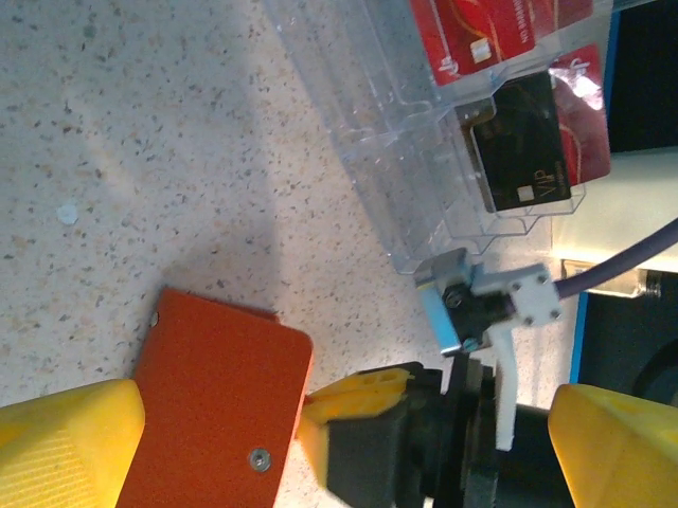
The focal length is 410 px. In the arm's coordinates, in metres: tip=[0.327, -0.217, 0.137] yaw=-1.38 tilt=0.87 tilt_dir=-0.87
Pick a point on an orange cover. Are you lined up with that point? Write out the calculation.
Orange cover: pixel (222, 375)
Where the gripper would land if it went straight down: (142, 312)
Gap right in the picture: about 0.017 m
Gap up in the picture: about -0.022 m
Picture right, in the arm's axes = (cos(yaw), sin(yaw)) = (cos(-1.38), sin(-1.38)) = (0.190, -0.982)
Picture up, in the arm's axes = (-sin(yaw), cos(yaw)) = (0.982, 0.190)
Move = gap right * picture right + gap up * picture up = 0.017 * (0.190, -0.982) + (-0.022) * (0.982, 0.190) = (-0.018, -0.021) m
New position = tip + move = (0.327, -0.217) + (-0.018, -0.021) = (0.309, -0.238) m
Length of the move = sqrt((-0.018)^2 + (-0.021)^2) = 0.028 m
Lined up (within 0.02 m)? 0.028 >= 0.02, so no
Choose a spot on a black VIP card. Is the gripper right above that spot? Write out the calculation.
Black VIP card: pixel (519, 145)
Where the gripper would land if it went straight down: (142, 312)
Gap right in the picture: about 0.197 m
Gap up in the picture: about 0.086 m
Picture right, in the arm's axes = (cos(yaw), sin(yaw)) = (cos(-1.38), sin(-1.38)) = (0.190, -0.982)
Picture up, in the arm's axes = (-sin(yaw), cos(yaw)) = (0.982, 0.190)
Move = gap right * picture right + gap up * picture up = 0.197 * (0.190, -0.982) + 0.086 * (0.982, 0.190) = (0.122, -0.177) m
New position = tip + move = (0.327, -0.217) + (0.122, -0.177) = (0.449, -0.394) m
Length of the move = sqrt(0.122^2 + (-0.177)^2) = 0.215 m
Lined up (within 0.02 m)? 0.215 >= 0.02, so no
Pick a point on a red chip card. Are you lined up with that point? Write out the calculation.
Red chip card: pixel (575, 73)
Where the gripper would land if it went straight down: (142, 312)
Gap right in the picture: about 0.203 m
Gap up in the picture: about 0.125 m
Picture right, in the arm's axes = (cos(yaw), sin(yaw)) = (cos(-1.38), sin(-1.38)) = (0.190, -0.982)
Picture up, in the arm's axes = (-sin(yaw), cos(yaw)) = (0.982, 0.190)
Move = gap right * picture right + gap up * picture up = 0.203 * (0.190, -0.982) + 0.125 * (0.982, 0.190) = (0.161, -0.176) m
New position = tip + move = (0.327, -0.217) + (0.161, -0.176) = (0.488, -0.393) m
Length of the move = sqrt(0.161^2 + (-0.176)^2) = 0.239 m
Lined up (within 0.02 m)? 0.239 >= 0.02, so no
